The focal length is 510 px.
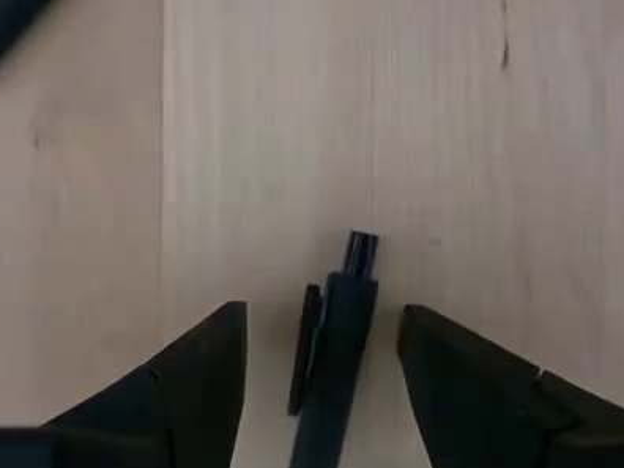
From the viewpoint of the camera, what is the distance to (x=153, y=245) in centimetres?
10.7

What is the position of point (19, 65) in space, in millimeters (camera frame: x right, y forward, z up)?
(-66, 111, 38)

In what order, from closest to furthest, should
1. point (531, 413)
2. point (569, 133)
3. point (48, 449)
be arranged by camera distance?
point (48, 449), point (531, 413), point (569, 133)

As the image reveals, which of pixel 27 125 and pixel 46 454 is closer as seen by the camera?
pixel 46 454

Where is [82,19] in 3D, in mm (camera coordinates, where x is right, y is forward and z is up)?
(-51, 110, 47)

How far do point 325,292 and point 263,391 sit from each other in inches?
1.06

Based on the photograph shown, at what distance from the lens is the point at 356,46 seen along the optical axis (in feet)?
0.343

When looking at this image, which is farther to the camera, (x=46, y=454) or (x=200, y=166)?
(x=200, y=166)

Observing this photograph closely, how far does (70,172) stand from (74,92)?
0.018m

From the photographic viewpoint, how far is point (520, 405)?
0.209ft

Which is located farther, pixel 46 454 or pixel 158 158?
pixel 158 158

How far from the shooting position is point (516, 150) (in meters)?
0.102

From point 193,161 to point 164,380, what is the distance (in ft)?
0.177

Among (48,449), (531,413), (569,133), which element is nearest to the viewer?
(48,449)

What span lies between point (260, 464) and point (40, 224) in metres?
0.070

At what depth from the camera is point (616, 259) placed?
10.0 centimetres

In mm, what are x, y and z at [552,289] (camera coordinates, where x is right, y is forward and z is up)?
(46, 101, -11)

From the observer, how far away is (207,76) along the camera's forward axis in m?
0.107

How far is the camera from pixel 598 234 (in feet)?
0.329

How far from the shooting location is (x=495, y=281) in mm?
102

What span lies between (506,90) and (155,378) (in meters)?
0.083

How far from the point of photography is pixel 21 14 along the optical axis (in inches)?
4.19

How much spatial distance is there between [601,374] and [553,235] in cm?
2.8
